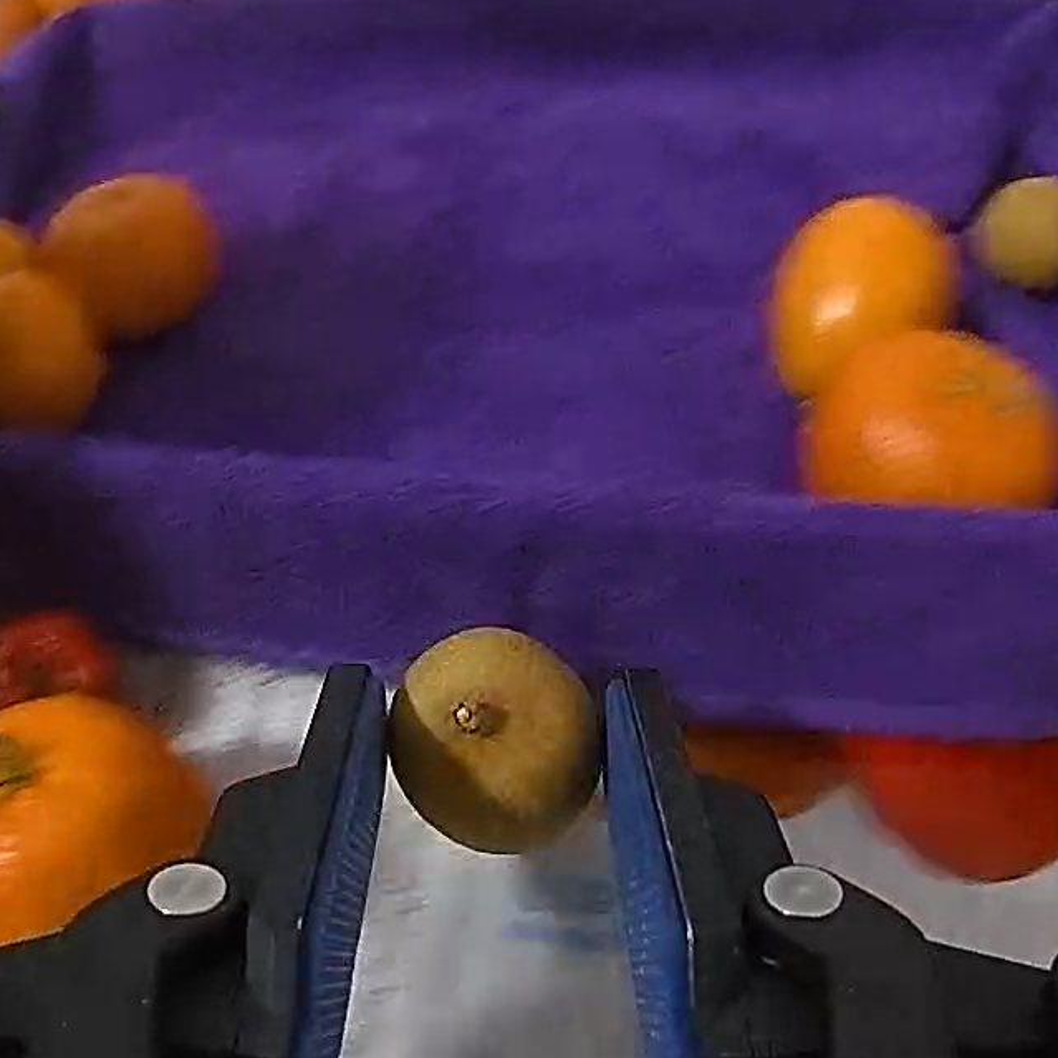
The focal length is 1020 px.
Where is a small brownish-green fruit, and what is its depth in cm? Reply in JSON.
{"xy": [499, 739], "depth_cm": 10.3}
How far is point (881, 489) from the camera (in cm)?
14.1
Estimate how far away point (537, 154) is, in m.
0.259
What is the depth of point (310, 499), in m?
0.138
